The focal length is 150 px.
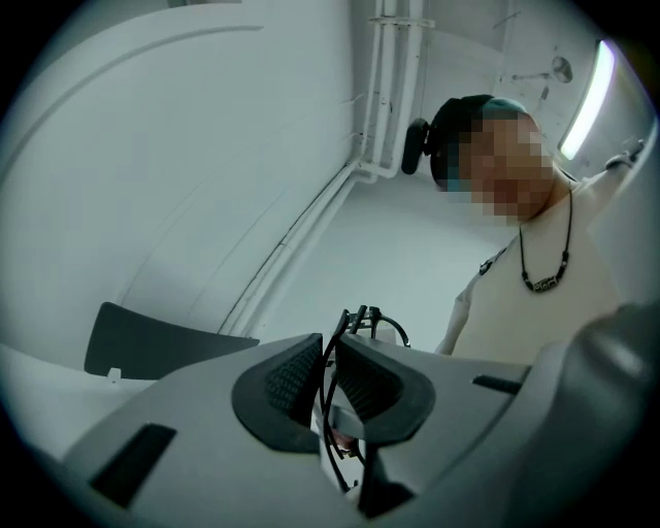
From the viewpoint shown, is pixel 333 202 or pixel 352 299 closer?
pixel 352 299

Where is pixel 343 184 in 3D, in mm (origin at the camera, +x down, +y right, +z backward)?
(-765, 134, -1482)

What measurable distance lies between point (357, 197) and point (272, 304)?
1218 mm

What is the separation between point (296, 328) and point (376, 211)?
1.162m

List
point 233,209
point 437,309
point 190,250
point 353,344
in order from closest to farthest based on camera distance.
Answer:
point 353,344
point 190,250
point 233,209
point 437,309

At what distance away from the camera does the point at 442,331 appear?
0.839m

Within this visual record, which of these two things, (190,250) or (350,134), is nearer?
(190,250)

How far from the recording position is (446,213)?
52.37 inches

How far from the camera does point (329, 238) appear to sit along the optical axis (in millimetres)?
1221

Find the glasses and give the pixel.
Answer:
[363, 322]

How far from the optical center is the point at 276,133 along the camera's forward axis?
596mm

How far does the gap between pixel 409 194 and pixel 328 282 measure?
4.165ft

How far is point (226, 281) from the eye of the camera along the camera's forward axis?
0.642 meters

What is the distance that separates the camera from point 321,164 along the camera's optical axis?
1.057m

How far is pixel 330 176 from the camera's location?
1.255m

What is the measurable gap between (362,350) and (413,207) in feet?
5.297

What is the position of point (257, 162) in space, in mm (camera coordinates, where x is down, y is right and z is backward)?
(-424, -320, -577)

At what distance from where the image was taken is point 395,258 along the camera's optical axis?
112.1cm
